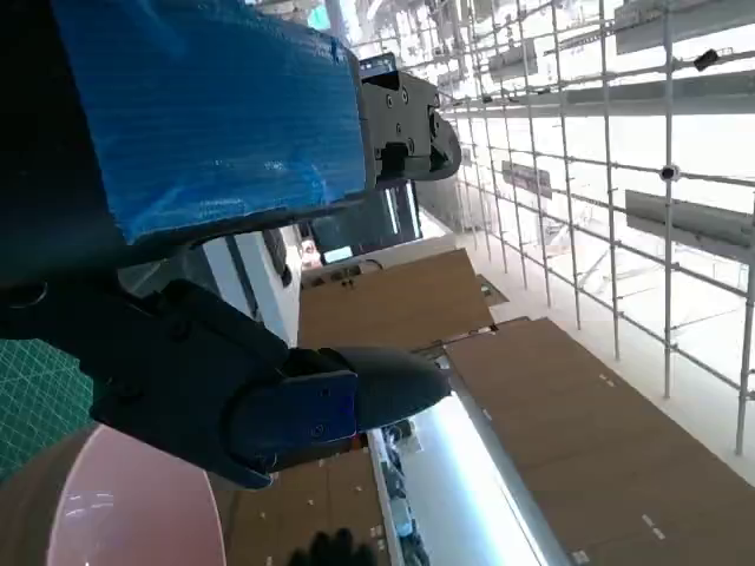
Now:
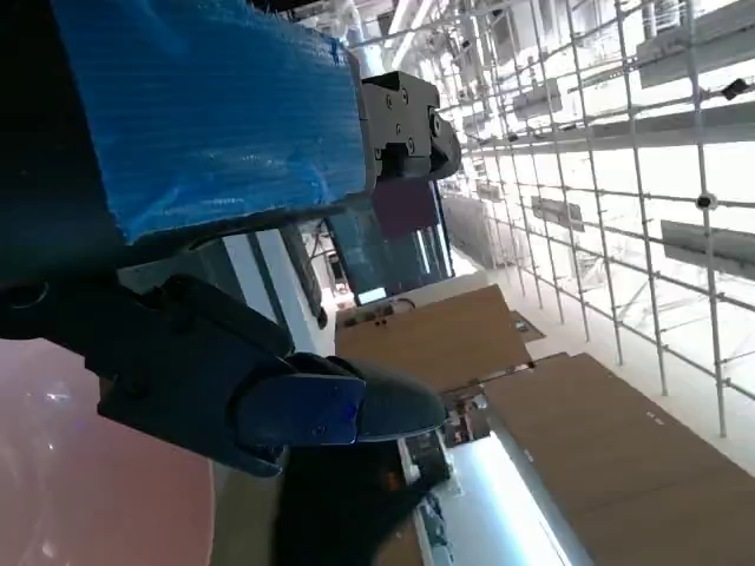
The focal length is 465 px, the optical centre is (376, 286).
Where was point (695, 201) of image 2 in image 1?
[659, 171]
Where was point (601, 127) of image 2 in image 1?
[574, 93]
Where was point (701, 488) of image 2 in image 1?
[643, 445]
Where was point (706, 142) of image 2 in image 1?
[674, 112]
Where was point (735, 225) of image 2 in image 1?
[695, 198]
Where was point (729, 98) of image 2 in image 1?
[700, 69]
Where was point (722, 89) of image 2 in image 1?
[694, 59]
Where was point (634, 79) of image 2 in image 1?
[610, 44]
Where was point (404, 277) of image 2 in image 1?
[370, 237]
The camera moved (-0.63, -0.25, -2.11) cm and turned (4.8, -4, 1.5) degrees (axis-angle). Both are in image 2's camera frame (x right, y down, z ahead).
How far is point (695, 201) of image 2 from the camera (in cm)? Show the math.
In image 1: (659, 171)
Lens distortion: small
Corrected for the turn = (659, 171) rotated by (-4.8, 4, -1.5) degrees = (697, 199)
Disparity in x = 697 - 695 = 2 px, too small to triangulate
Estimated depth ≈ 280.8 cm
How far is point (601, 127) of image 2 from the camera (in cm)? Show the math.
In image 1: (574, 93)
Lens distortion: small
Corrected for the turn = (574, 93) rotated by (-4.8, 4, -1.5) degrees = (602, 126)
Disparity in x = 602 - 601 = 1 px, too small to triangulate
Estimated depth ≈ 348.1 cm
